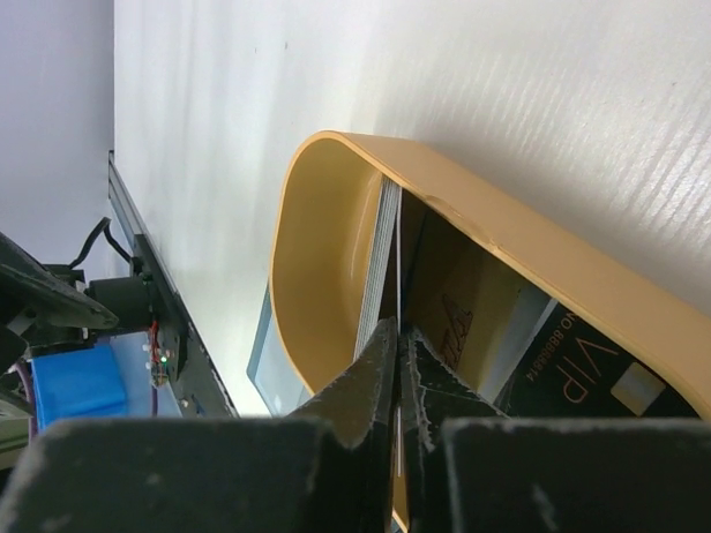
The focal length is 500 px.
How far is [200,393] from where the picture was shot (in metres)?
0.489

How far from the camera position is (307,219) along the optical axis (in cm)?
21.7

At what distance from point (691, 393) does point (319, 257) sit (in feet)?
0.551

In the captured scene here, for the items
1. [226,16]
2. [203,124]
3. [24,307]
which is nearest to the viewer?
[24,307]

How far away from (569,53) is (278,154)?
0.645 ft

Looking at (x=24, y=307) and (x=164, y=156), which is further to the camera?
(x=164, y=156)

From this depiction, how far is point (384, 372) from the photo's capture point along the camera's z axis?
9.9 centimetres

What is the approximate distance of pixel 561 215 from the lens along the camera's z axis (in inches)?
5.77

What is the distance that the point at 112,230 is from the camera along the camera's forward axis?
790 millimetres

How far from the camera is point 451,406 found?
0.081 metres

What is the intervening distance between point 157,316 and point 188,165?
0.627 feet

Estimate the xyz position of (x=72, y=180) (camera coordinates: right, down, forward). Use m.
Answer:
(-0.409, -0.125, 0.766)

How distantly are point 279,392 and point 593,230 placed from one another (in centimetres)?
23.4

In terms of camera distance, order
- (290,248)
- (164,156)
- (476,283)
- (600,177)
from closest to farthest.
(600,177)
(476,283)
(290,248)
(164,156)

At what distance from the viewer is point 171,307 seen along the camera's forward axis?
1.739 ft

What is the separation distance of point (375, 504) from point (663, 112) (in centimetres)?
11.9

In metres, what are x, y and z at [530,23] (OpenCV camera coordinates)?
(0.054, -0.075, 0.150)

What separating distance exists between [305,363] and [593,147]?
13.5cm

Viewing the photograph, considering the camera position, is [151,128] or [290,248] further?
[151,128]

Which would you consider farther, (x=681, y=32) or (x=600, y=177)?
(x=600, y=177)

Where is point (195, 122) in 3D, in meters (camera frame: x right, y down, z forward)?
(-0.132, -0.119, 0.430)

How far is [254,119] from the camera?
0.329m

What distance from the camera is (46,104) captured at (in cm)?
69.8
